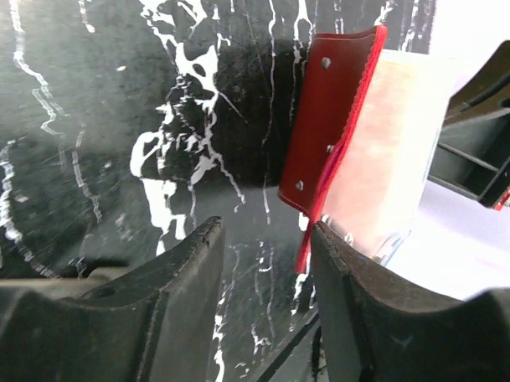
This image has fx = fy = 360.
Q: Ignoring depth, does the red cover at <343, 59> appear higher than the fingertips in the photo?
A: yes
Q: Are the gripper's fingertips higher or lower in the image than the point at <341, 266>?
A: higher
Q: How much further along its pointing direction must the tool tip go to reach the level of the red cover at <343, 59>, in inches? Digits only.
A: 3.3
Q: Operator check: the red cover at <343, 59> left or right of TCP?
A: right
